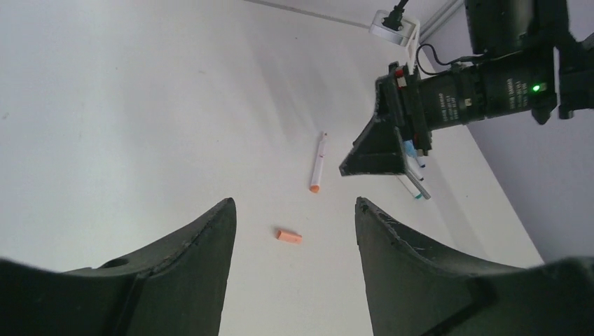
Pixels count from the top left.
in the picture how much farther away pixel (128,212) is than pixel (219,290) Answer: 190 mm
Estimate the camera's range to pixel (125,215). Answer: 303 mm
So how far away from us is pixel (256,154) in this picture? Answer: 413 mm
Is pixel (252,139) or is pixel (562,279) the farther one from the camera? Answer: pixel (252,139)
